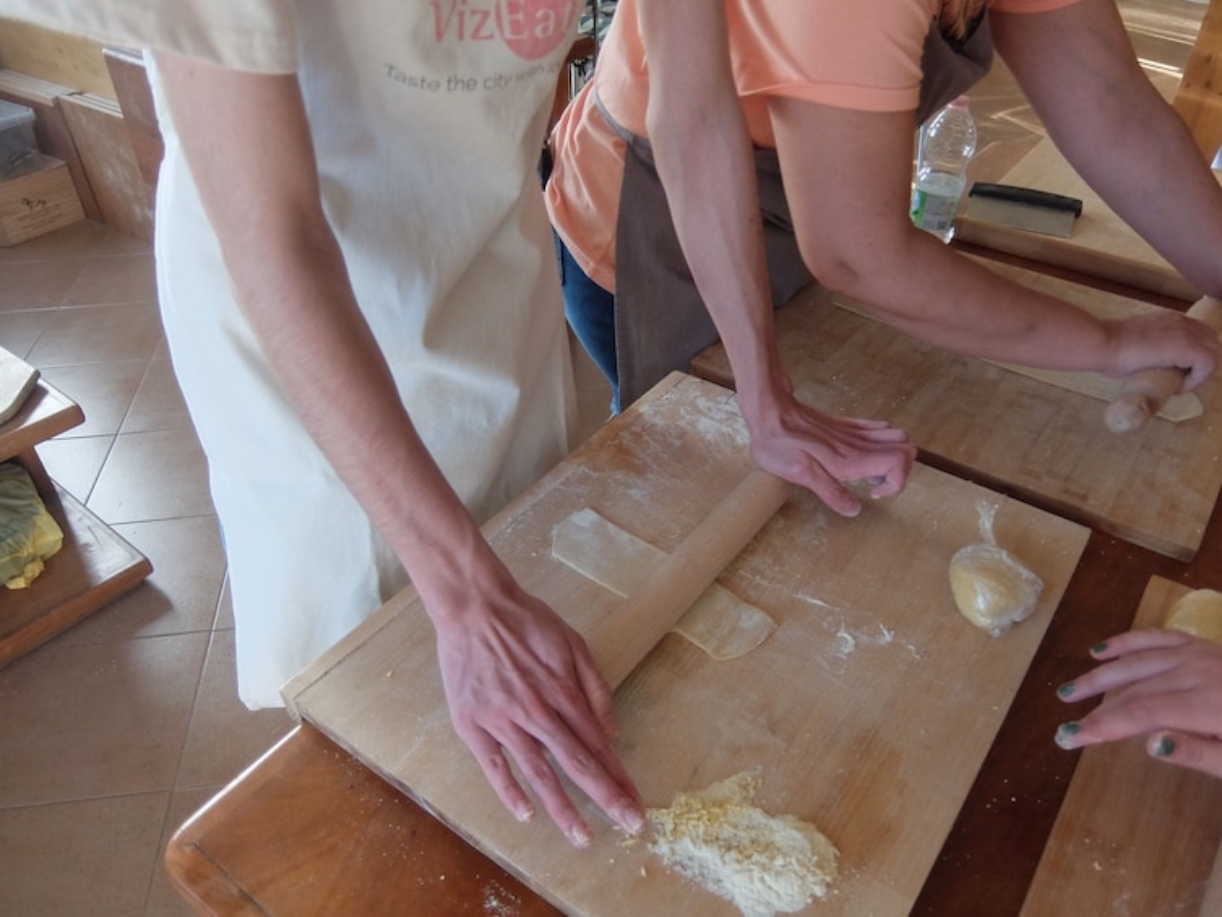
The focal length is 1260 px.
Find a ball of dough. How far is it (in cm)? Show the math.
Position in the image: (993, 588)
Endpoints: (956, 554), (1028, 617)
Size in the image = √((1028 − 956)² + (617 − 554)²) = 96 px
Actual size ≈ 7.8 cm
Distance = focal length × actual size / size in the image = 1260 × 7.8 / 96 = 102.4 cm
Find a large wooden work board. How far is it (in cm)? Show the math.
Position in the image: (1008, 421)
Endpoints: (711, 348), (1217, 494)
Size in the image = √((1217 − 711)² + (494 − 348)²) = 527 px
Actual size ≈ 53.5 cm
Distance = focal length × actual size / size in the image = 1260 × 53.5 / 527 = 127.9 cm
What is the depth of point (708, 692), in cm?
98.4
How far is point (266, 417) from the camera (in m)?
1.149
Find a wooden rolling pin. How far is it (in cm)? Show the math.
Position in the image: (685, 575)
Endpoints: (599, 669), (776, 477)
Size in the image = √((776 − 599)² + (669 − 477)²) = 261 px
Actual size ≈ 21.5 cm
Distance = focal length × actual size / size in the image = 1260 × 21.5 / 261 = 103.8 cm
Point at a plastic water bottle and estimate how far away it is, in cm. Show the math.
Position in the image: (943, 167)
Endpoints: (930, 231), (959, 96)
Size in the image = √((959 − 930)² + (231 − 96)²) = 138 px
Actual size ≈ 19.6 cm
Distance = focal length × actual size / size in the image = 1260 × 19.6 / 138 = 179.0 cm
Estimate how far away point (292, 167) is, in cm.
84.9
